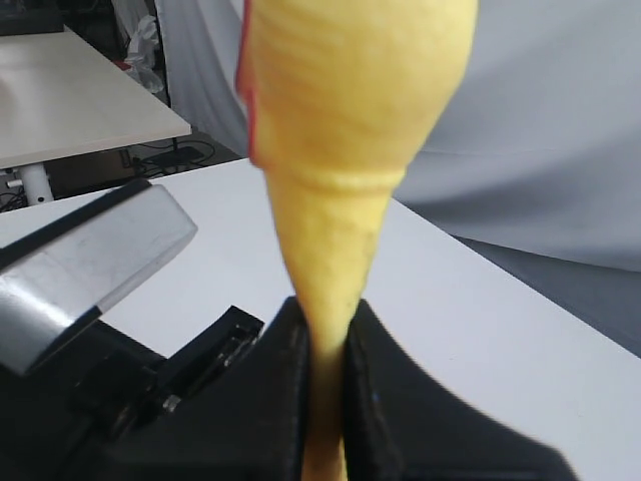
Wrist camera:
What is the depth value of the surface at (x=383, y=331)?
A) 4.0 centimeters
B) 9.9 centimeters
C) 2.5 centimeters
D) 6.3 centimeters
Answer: B
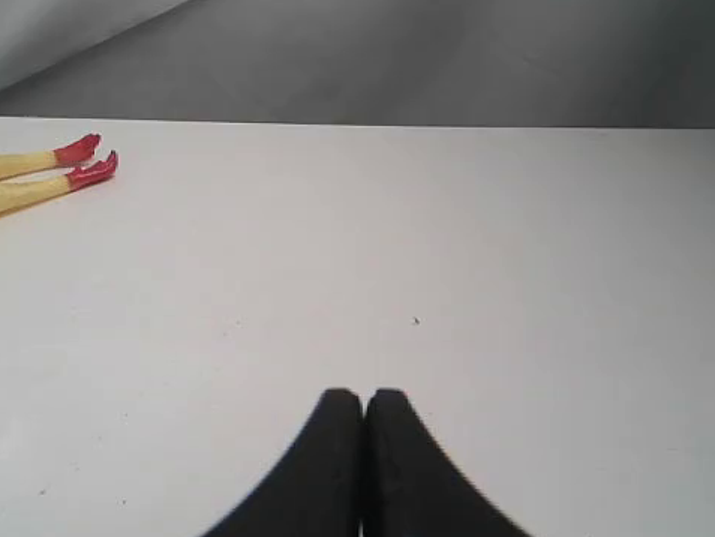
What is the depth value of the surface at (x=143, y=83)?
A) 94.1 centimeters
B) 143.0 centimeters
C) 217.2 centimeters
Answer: A
